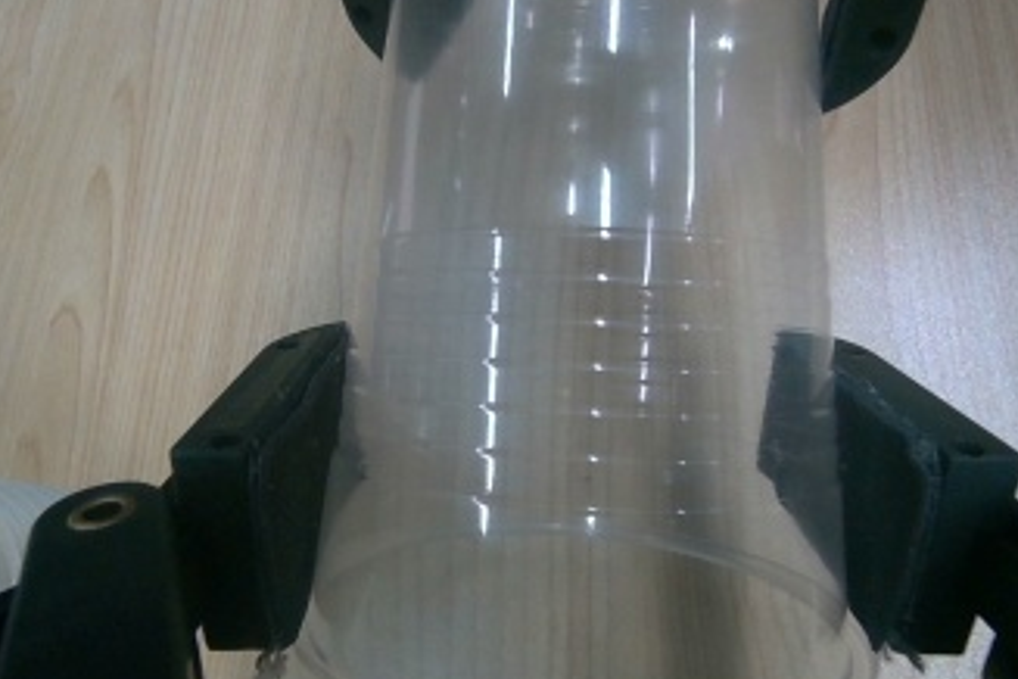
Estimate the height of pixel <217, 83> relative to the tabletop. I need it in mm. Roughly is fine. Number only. 0
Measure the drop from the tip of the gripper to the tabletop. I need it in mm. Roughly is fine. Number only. 46
